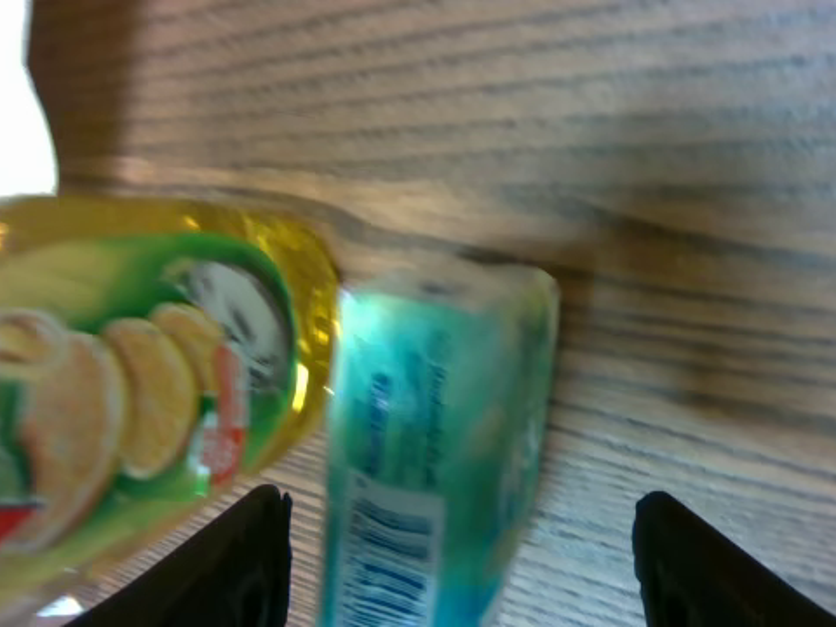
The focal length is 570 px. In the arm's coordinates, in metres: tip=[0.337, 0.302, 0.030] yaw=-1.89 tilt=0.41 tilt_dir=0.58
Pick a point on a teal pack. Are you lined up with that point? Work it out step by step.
Teal pack: pixel (441, 375)
Where the gripper would land: (476, 518)
Gap right in the picture ≈ 0.000 m
Gap up in the picture ≈ 0.028 m
Picture right, in the arm's axes = (cos(yaw), sin(yaw)) = (cos(-1.89), sin(-1.89)) = (-0.314, -0.949)
Picture up, in the arm's axes = (-sin(yaw), cos(yaw)) = (0.949, -0.314)
Move = gap right × picture right + gap up × picture up = 0.000 × (-0.314, -0.949) + 0.028 × (0.949, -0.314) = (0.027, -0.009) m
Goal = tip + move = (0.337, 0.302) + (0.027, -0.009) = (0.364, 0.293) m
Distance to move = √(0.027² + (-0.009)²) = 0.028 m
Lined up (within 0.02 m)? 0.028 ≥ 0.02, so no
